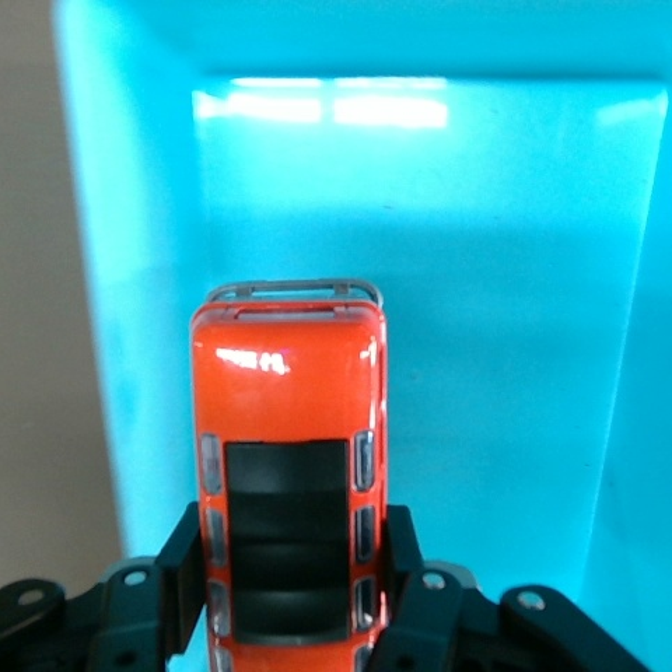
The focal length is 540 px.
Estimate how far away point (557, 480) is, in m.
0.30
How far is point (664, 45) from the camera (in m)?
0.20
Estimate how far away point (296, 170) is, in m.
0.26
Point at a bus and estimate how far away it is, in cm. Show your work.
Pixel: (289, 419)
Opposite edges: (197, 477), (386, 475)
Apparent size = sqrt((386 - 197)**2 + (477 - 475)**2) = 189 px
Actual size ~ 4.5 cm
Depth = focal length * actual size / apparent size = 540 * 4.5 / 189 = 12.9 cm
